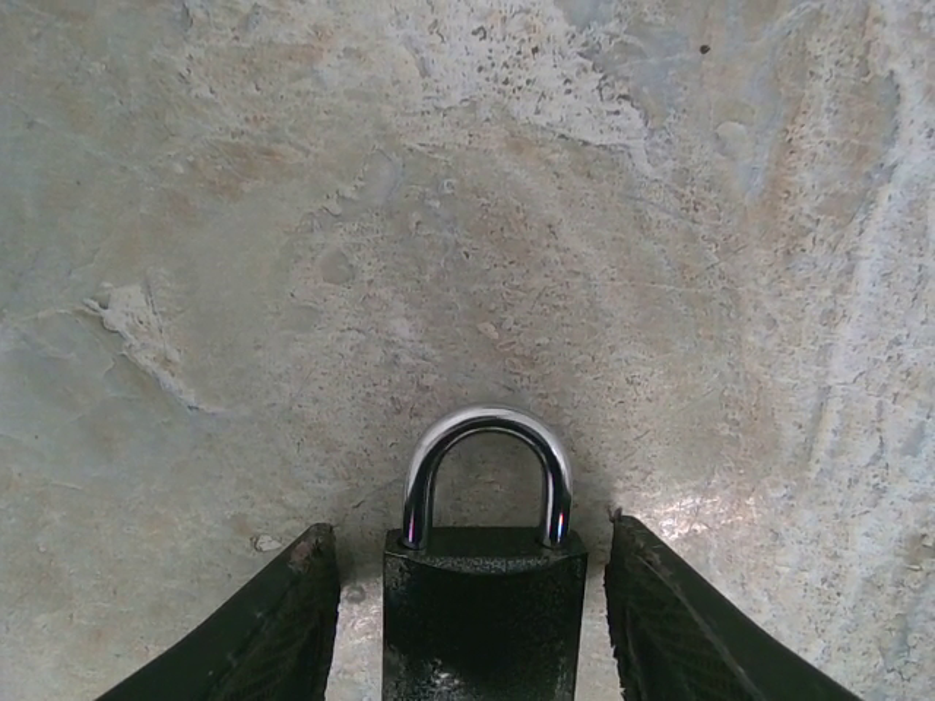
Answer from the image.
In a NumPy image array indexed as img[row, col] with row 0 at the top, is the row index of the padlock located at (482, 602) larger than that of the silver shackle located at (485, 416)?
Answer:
Yes
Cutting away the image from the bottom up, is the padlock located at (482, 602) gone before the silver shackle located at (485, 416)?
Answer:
Yes
